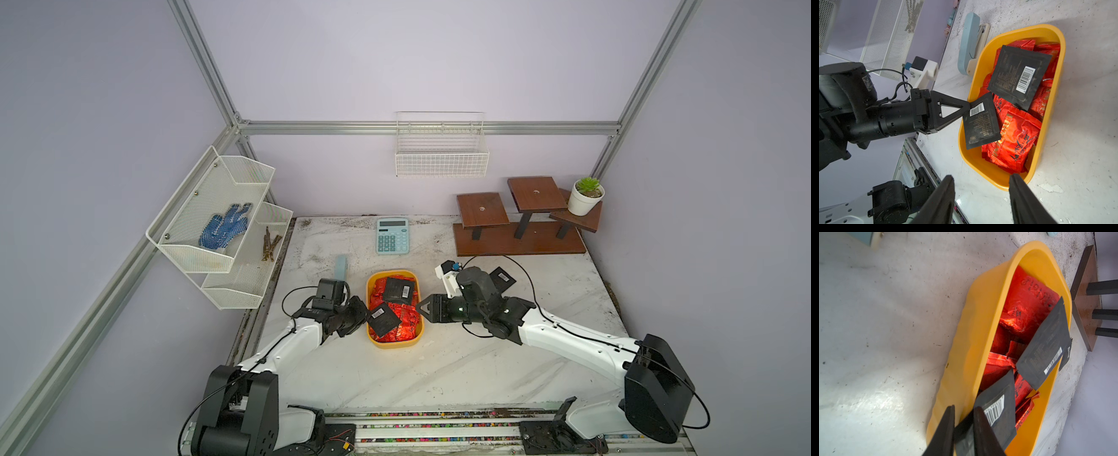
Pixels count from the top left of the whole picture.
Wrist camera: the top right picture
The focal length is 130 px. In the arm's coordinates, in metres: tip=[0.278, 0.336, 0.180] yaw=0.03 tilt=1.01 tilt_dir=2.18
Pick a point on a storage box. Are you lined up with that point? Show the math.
Storage box: pixel (979, 71)
Going straight down, the gripper lands at: (1030, 170)
Error right in the picture ≈ -0.092 m
Error up in the picture ≈ 0.180 m
Picture right, in the arm's axes = (cos(yaw), sin(yaw)) = (cos(0.03), sin(0.03)) = (1.000, 0.030)
Picture up, in the arm's axes = (-sin(yaw), cos(yaw)) = (-0.030, 1.000)
Move = error right × picture right + error up × picture up = -0.092 × (1.000, 0.030) + 0.180 × (-0.030, 1.000) = (-0.097, 0.177) m
Target = tip + move = (0.278, 0.336) + (-0.097, 0.177) = (0.181, 0.513) m
Length of the move = √((-0.097)² + 0.177²) = 0.202 m
Lined up (within 0.02 m)? 0.202 ≥ 0.02, so no
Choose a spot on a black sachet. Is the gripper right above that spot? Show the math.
Black sachet: pixel (981, 123)
Going straight down, the gripper lands at: (1030, 170)
Error right in the picture ≈ -0.084 m
Error up in the picture ≈ 0.069 m
Picture right, in the arm's axes = (cos(yaw), sin(yaw)) = (cos(0.03), sin(0.03)) = (1.000, 0.030)
Picture up, in the arm's axes = (-sin(yaw), cos(yaw)) = (-0.030, 1.000)
Move = error right × picture right + error up × picture up = -0.084 × (1.000, 0.030) + 0.069 × (-0.030, 1.000) = (-0.086, 0.066) m
Target = tip + move = (0.278, 0.336) + (-0.086, 0.066) = (0.192, 0.402) m
Length of the move = √((-0.086)² + 0.066²) = 0.108 m
Lined up (within 0.02 m)? 0.108 ≥ 0.02, so no
